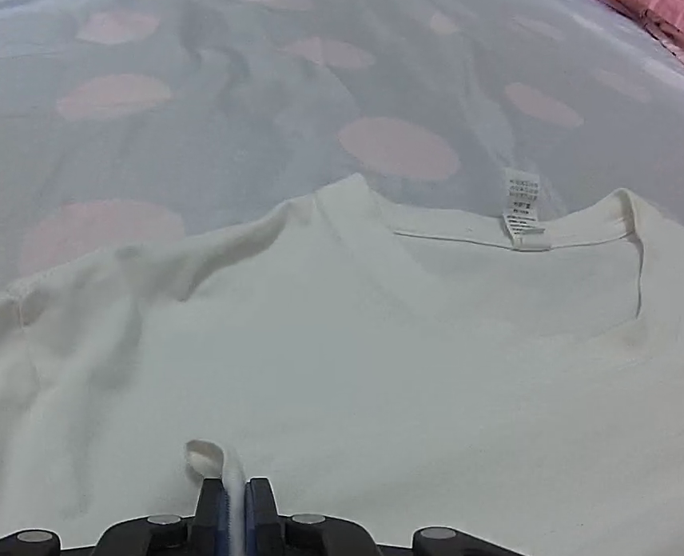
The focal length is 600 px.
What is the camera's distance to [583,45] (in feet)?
2.11

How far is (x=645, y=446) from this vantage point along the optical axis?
213mm

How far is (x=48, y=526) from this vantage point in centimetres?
14.6

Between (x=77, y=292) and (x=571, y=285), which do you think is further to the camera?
(x=571, y=285)

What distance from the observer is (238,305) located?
22.6 centimetres

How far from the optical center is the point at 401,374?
0.710 ft

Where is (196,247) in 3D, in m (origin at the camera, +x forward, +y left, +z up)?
(0.229, 0.056, 0.012)

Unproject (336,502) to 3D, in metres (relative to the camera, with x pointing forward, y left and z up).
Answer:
(0.173, 0.000, -0.067)

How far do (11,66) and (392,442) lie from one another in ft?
1.24

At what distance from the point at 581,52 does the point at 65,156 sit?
56.6 cm

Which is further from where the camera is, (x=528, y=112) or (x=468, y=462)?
(x=528, y=112)

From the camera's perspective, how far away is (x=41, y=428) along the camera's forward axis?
0.550 feet

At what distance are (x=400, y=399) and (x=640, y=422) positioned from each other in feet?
0.35

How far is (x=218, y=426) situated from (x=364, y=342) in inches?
2.62

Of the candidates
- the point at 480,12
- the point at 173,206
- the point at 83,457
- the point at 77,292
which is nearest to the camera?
the point at 83,457

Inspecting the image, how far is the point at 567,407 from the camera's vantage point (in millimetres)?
220

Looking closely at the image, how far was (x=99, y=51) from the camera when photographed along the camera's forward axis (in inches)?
15.76

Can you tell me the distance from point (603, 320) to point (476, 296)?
0.07 metres

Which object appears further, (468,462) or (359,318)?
(359,318)

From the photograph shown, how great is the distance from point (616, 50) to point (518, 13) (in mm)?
134

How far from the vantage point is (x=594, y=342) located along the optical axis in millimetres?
252

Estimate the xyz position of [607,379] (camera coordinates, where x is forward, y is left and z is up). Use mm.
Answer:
(236, -115, -39)

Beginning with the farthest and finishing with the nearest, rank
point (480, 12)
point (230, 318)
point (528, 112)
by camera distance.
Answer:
point (480, 12) > point (528, 112) > point (230, 318)
